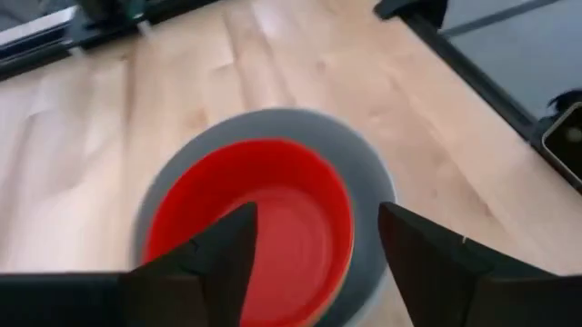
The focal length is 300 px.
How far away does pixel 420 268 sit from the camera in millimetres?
78

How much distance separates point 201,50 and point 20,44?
0.326 metres

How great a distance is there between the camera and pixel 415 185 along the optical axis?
0.225 m

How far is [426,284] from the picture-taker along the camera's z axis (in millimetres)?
75

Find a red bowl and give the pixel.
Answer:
[263,218]

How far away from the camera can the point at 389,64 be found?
1.009 feet

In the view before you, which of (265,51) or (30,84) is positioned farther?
(30,84)

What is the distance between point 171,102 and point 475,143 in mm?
311

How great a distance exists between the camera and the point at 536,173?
0.697 ft

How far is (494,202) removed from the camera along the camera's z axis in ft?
0.680

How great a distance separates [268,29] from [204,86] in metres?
0.122

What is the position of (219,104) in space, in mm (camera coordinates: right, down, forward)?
(-81, -67, 321)

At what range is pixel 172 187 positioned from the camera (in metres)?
0.182

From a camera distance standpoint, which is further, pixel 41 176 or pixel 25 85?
pixel 25 85

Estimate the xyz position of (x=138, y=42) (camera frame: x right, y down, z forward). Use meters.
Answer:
(-0.230, -0.185, 0.433)

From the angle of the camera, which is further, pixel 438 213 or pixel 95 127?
pixel 95 127

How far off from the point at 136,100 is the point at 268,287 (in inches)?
11.48

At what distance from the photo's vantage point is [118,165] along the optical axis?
0.298 m
